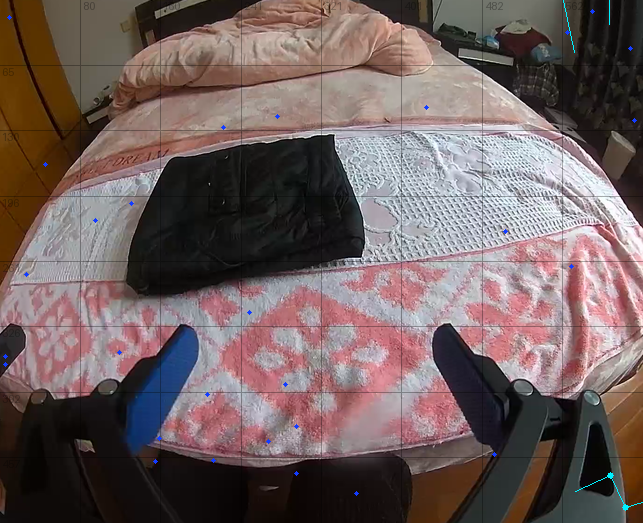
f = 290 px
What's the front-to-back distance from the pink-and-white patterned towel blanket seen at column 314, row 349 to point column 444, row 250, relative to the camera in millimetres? Point column 444, row 250 is more remote from the camera than the pink-and-white patterned towel blanket seen at column 314, row 349 by 58 mm.
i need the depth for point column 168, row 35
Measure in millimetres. Point column 168, row 35 appears at a camera distance of 1261 mm.
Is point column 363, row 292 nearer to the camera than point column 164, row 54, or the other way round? In this photo, of point column 164, row 54 and point column 363, row 292, the one closer to the camera is point column 363, row 292.
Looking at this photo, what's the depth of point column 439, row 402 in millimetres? The depth of point column 439, row 402 is 240 mm.
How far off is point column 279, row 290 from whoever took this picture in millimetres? The camera is separated from point column 279, row 290 by 361 mm.
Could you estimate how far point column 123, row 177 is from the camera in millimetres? From the lens, point column 123, row 177 is about 575 mm away.
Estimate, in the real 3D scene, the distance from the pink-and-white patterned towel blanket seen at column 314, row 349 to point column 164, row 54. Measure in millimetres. The vector from the pink-and-white patterned towel blanket seen at column 314, row 349 to point column 164, row 54 has a length of 1256 mm.
